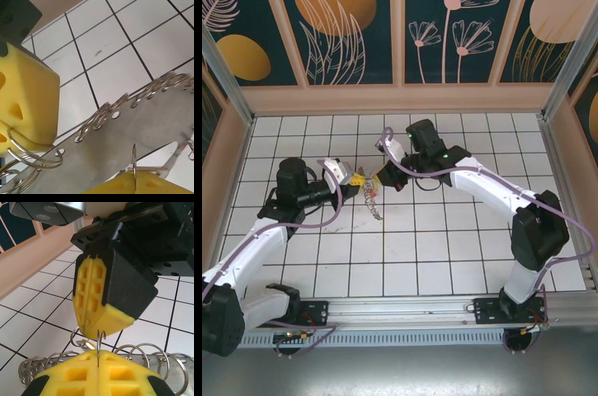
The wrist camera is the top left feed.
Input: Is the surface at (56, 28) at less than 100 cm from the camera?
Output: yes
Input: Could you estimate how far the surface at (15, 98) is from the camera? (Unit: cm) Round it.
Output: 9
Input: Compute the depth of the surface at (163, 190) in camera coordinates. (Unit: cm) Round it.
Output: 7
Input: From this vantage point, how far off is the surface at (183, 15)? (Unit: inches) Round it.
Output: 15
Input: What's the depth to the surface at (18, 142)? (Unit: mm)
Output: 88
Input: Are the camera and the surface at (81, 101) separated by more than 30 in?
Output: no
